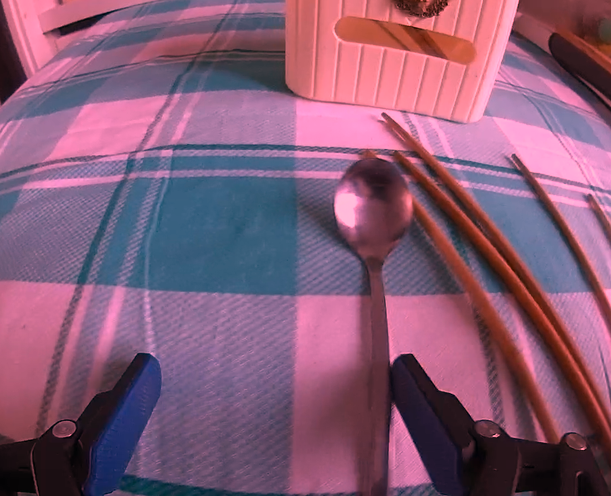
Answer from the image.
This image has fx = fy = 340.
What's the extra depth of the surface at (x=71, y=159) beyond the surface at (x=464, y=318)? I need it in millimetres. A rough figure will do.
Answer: 53
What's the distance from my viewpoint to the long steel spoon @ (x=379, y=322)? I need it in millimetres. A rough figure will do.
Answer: 128
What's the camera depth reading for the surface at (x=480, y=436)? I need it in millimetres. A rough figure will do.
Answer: 68
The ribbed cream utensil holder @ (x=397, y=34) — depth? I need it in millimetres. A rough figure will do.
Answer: 187
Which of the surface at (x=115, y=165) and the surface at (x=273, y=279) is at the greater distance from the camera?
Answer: surface at (x=115, y=165)
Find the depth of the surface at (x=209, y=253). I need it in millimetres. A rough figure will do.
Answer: 146
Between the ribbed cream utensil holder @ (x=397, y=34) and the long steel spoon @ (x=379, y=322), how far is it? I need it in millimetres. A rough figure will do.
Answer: 181
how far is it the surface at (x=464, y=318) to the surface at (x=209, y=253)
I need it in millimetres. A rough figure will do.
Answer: 114
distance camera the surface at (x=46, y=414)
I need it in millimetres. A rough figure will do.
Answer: 93
